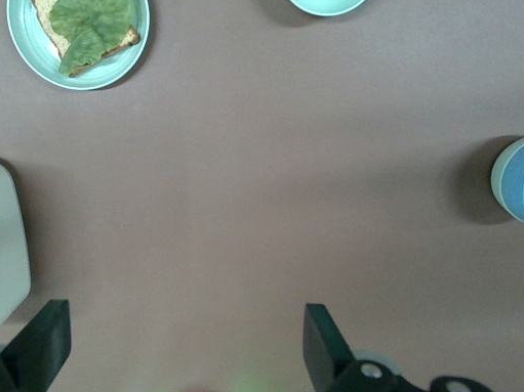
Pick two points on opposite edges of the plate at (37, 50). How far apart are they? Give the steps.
Physical size ≈ 19.8 cm
Edge pixels: (6, 13), (149, 13)
Apparent size = 149 - 6 = 143 px
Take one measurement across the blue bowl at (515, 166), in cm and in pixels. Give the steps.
Physical size ≈ 10.3 cm
Edge pixels: (514, 143), (514, 216)
Apparent size = 216 - 143 = 73 px
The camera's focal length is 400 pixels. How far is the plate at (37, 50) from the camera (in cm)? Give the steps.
Depth = focal length × physical size / apparent size = 400 × 19.8 / 143 = 55.4 cm
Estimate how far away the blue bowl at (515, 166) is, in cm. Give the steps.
Depth = focal length × physical size / apparent size = 400 × 10.3 / 73 = 56.4 cm
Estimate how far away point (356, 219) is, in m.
0.622
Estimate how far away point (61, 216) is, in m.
0.636
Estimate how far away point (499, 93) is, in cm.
57.3
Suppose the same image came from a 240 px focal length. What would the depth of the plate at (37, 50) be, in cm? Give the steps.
Depth = focal length × physical size / apparent size = 240 × 19.8 / 143 = 33.2 cm
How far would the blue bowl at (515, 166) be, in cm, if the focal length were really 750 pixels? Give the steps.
Depth = focal length × physical size / apparent size = 750 × 10.3 / 73 = 105.8 cm
